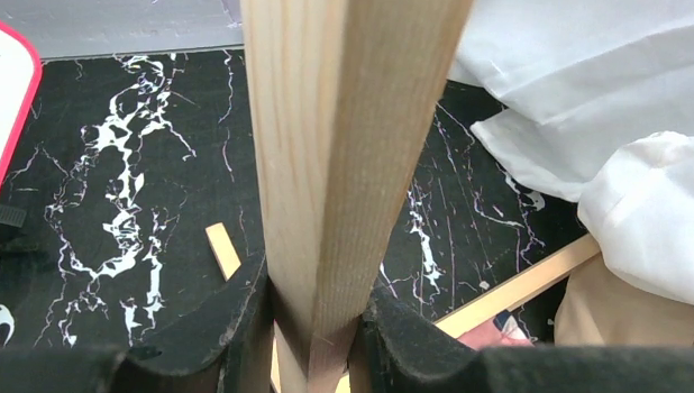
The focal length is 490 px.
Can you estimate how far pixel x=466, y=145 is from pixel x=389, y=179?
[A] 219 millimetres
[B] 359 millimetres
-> [B] 359 millimetres
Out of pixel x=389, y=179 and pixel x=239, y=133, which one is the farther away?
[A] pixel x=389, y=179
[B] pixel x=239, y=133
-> [B] pixel x=239, y=133
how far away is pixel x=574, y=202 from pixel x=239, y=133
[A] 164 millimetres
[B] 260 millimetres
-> [B] 260 millimetres
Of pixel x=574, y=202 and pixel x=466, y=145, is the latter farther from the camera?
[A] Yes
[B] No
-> [A] Yes
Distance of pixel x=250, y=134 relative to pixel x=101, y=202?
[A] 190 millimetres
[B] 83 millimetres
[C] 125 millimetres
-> [C] 125 millimetres
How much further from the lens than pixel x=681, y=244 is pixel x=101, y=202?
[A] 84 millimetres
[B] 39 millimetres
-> [A] 84 millimetres
